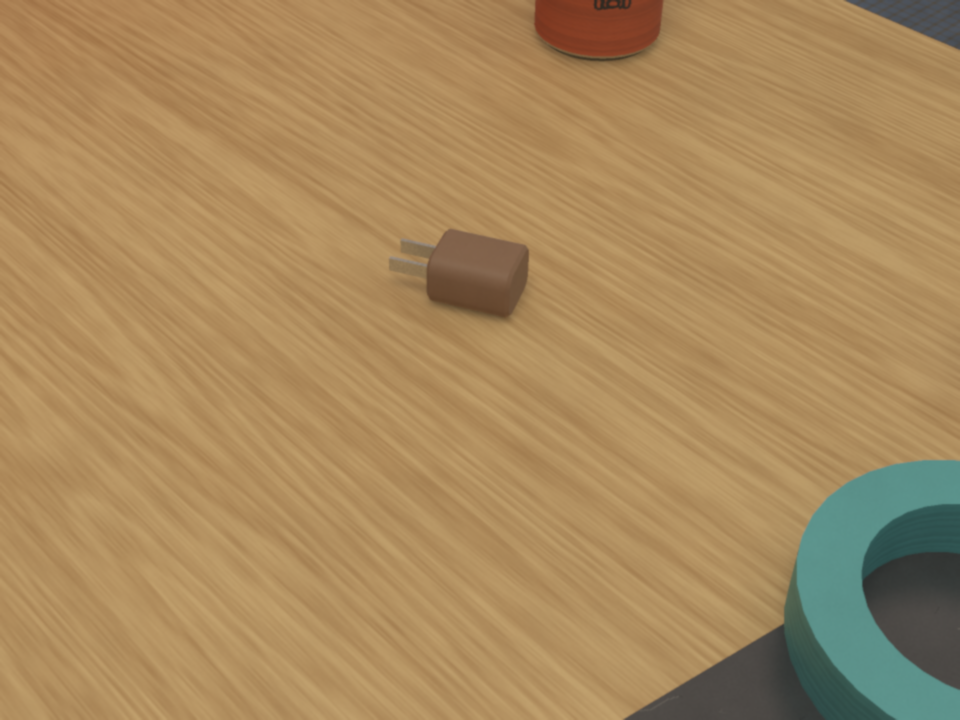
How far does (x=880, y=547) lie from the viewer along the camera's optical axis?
44.4 centimetres

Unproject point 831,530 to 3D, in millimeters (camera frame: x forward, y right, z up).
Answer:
(433, 111, -54)

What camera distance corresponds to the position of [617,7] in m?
0.68

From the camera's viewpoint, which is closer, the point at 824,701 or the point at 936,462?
the point at 824,701

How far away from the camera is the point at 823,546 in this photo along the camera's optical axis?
428 millimetres

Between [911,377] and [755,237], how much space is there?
3.93 inches

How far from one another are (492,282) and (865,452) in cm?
15.4

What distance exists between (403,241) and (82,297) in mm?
132

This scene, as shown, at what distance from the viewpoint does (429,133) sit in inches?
25.45

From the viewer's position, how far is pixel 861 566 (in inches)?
16.62

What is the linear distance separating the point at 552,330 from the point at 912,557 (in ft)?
0.54

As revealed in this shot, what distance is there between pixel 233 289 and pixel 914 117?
341mm

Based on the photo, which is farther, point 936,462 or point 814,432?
point 814,432

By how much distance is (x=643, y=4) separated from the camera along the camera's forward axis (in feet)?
2.23

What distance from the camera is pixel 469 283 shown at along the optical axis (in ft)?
1.76

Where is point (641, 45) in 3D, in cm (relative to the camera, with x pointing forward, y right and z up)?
(69.7, 8.2, 16.0)

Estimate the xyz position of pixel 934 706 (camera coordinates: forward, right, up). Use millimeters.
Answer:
(385, 128, -98)

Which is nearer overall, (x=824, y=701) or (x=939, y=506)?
(x=824, y=701)

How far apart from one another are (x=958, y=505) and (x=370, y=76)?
372mm

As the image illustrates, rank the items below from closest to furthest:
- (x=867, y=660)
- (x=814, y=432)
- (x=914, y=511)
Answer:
(x=867, y=660) < (x=914, y=511) < (x=814, y=432)

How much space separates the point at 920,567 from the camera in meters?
0.45

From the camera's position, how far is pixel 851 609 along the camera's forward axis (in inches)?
16.13

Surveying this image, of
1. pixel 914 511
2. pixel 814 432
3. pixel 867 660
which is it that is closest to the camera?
pixel 867 660
